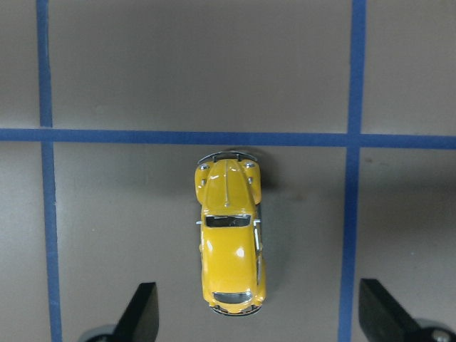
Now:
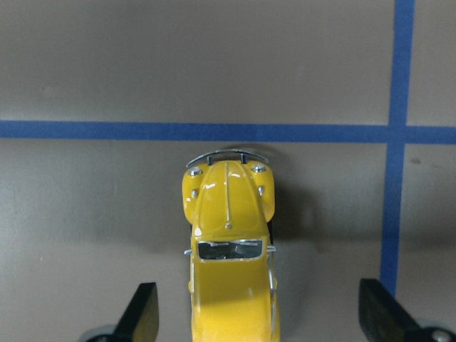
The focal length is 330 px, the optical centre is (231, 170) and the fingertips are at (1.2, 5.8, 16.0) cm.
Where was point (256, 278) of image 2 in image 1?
[246, 240]
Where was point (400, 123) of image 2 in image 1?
[355, 132]
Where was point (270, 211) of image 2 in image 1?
[257, 195]
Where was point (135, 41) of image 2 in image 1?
[161, 73]
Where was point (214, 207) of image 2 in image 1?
[217, 192]
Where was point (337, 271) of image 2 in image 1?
[310, 239]
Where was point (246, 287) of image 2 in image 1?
[239, 247]
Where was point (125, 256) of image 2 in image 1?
[154, 228]
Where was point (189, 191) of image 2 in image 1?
[200, 180]
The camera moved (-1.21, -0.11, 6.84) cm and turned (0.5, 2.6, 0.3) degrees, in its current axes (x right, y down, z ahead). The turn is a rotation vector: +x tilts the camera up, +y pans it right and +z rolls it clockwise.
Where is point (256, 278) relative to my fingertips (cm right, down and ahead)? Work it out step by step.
Match in image 1: (246, 240)
Lens distortion: small
With the camera's turn undone = (246, 240) rotated by (-0.5, -2.6, -0.3) degrees = (231, 243)
Shift in y = 243 - 278 = -35 px
Pixels from centre = 243 - 170 = 73 px
Depth = (focal length * move down - pixels from centre * move ahead) / shift = (330 * (-0.11) - 73 * 6.84) / (-35) = (-36.3 - 499.32) / (-35) = -535.62 / (-35) = 15.3 cm
Right of the camera = (x - centre x) * depth / focal length = (256 - 231) * 15.3 / 330 = 1.2 cm
Down from the camera = (y - centre y) * depth / focal length = (278 - 170) * 15.3 / 330 = 5.0 cm
Offset = (right, down, depth) - fingertips = (1.2, 5.0, 15.3) - (1.2, 5.8, 16.0) = (0.0, -0.8, -0.7) cm
If I closed now, would that point be between the fingertips? yes
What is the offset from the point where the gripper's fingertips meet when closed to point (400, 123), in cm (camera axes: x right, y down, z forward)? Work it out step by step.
Match in image 1: (355, 132)
Lens distortion: small
With the camera's turn undone = (355, 132) rotated by (-0.5, -2.6, -0.3) degrees = (338, 135)
Shift in x = 338 - 400 = -62 px
Pixels from centre = 338 - 231 = 107 px
Depth = (focal length * move right - pixels from centre * move ahead) / shift = (330 * (-1.21) - 107 * 6.84) / (-62) = (-399.3 - 731.88) / (-62) = -1131.18 / (-62) = 18.2 cm
Right of the camera = (x - centre x) * depth / focal length = (400 - 231) * 18.2 / 330 = 9.3 cm
Down from the camera = (y - centre y) * depth / focal length = (123 - 170) * 18.2 / 330 = -2.6 cm
Offset = (right, down, depth) - fingertips = (9.3, -2.6, 18.2) - (1.2, 5.8, 16.0) = (8.1, -8.4, 2.2) cm
If I closed now, would that point be between the fingertips? no
